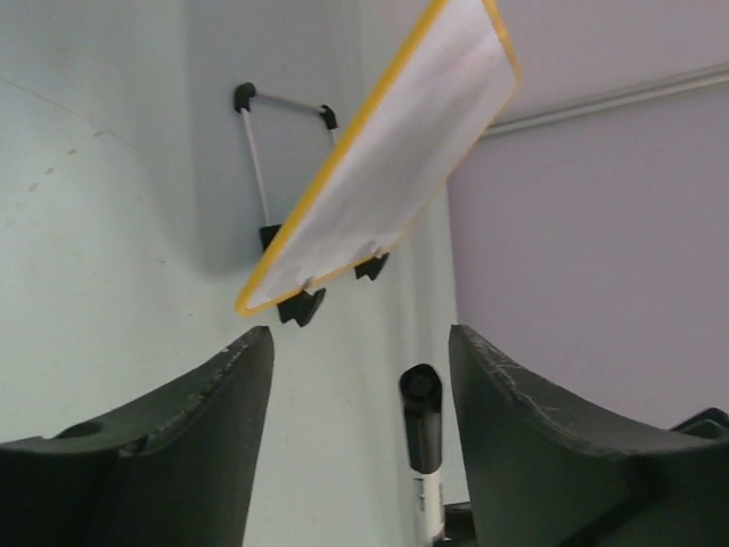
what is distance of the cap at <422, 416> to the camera 5.4 inches
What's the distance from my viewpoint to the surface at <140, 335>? 9.5 inches
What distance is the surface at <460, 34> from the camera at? 9.6 inches
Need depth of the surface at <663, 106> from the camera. 34.4 inches
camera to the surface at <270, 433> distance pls 13.0 inches
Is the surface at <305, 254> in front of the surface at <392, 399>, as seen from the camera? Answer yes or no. Yes
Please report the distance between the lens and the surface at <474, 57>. 11.4 inches
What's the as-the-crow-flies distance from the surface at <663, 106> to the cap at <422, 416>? 37.9 inches
